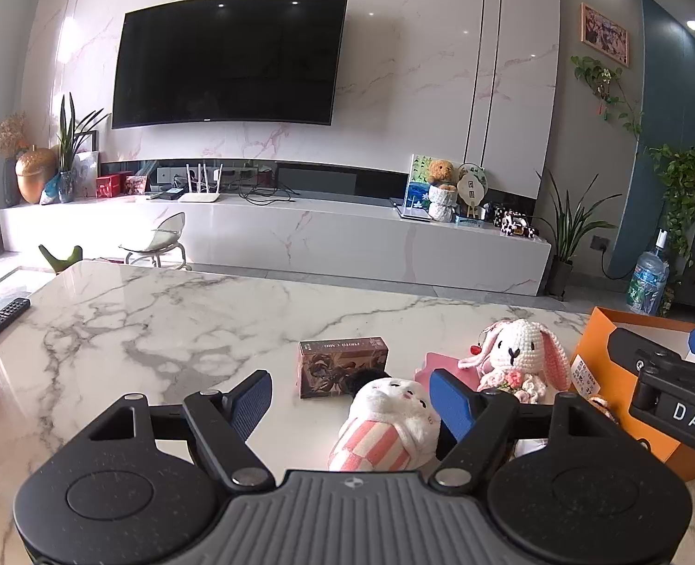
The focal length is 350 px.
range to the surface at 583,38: 1.33 m
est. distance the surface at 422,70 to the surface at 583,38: 1.14 m
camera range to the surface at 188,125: 1.59 m
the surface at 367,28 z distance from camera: 1.41 m
